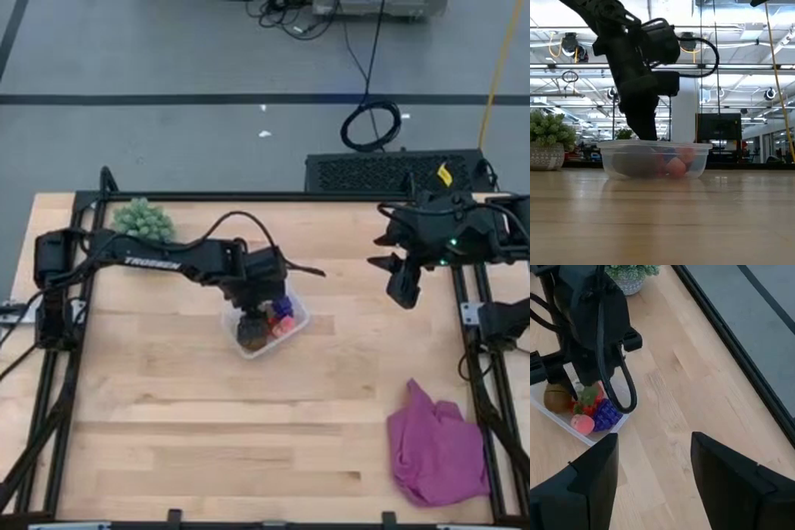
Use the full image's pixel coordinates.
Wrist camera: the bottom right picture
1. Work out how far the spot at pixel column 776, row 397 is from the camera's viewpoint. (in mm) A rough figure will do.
504 millimeters
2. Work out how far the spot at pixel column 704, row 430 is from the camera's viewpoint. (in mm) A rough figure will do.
472 millimeters
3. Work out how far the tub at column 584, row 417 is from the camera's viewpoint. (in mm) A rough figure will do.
398 millimeters
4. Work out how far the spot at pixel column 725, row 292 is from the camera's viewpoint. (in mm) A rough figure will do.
1901 millimeters
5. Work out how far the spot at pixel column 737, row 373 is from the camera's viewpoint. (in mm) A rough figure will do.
538 millimeters
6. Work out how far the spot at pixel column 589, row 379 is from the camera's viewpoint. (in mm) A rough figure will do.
311 millimeters
